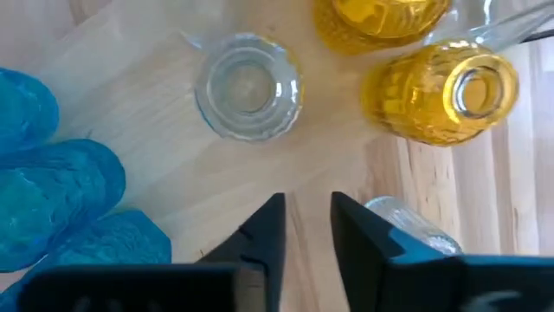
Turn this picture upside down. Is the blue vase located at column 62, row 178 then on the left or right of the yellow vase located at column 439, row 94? right
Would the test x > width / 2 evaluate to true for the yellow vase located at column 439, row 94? yes
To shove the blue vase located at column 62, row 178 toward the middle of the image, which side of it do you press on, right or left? left
